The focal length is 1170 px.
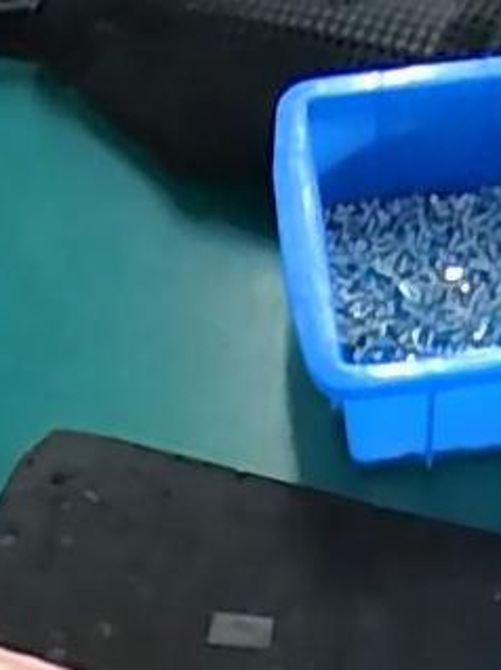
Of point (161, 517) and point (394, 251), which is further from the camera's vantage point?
point (394, 251)

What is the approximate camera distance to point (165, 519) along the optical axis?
0.292 meters

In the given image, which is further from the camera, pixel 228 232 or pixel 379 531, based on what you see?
pixel 228 232

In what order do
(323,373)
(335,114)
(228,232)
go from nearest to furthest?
1. (323,373)
2. (335,114)
3. (228,232)

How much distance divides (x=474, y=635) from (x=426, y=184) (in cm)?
13.3

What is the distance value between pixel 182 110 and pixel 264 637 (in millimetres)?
170

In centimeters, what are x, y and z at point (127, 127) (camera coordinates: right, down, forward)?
(-3.9, -6.7, 38.1)

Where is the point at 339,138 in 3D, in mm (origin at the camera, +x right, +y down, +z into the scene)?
(25, -54, 319)

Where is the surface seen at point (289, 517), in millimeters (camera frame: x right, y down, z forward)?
(10, 45, 289)

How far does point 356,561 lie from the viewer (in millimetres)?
280

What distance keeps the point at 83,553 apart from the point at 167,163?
0.138 m

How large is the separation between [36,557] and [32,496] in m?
0.016

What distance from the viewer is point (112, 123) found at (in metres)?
0.383

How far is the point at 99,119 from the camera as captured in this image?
0.384 meters

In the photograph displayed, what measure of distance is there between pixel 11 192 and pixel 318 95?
4.52 inches

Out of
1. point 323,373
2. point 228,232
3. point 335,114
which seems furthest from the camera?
point 228,232

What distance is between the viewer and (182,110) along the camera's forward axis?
368mm

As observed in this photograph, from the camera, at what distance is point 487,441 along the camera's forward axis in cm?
29.8

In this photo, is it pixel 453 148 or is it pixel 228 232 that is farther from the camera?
pixel 228 232

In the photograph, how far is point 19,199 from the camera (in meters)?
0.372

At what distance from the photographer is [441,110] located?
31.7 cm

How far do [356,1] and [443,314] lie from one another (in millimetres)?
92

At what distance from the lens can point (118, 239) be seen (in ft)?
1.182
